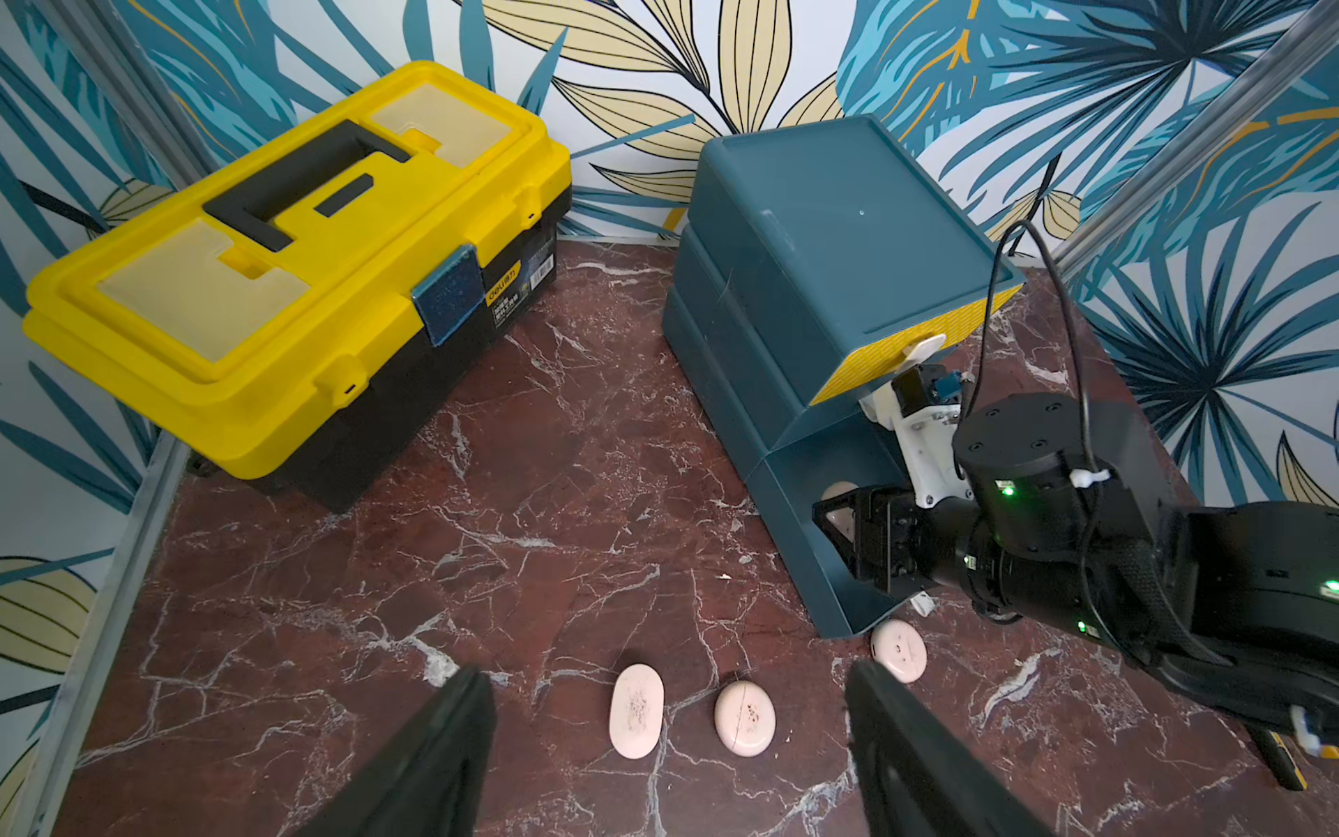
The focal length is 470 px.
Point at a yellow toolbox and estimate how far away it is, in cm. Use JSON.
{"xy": [337, 271], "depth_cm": 31.1}
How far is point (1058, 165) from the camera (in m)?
0.656
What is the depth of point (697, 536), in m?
0.457
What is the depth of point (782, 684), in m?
0.411
